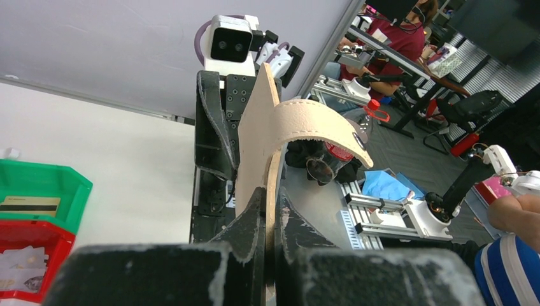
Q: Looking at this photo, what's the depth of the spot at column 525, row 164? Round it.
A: 314 centimetres
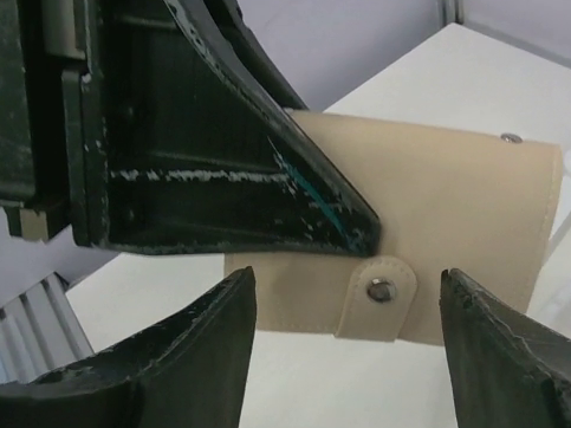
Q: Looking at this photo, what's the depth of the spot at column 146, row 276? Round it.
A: 65 centimetres
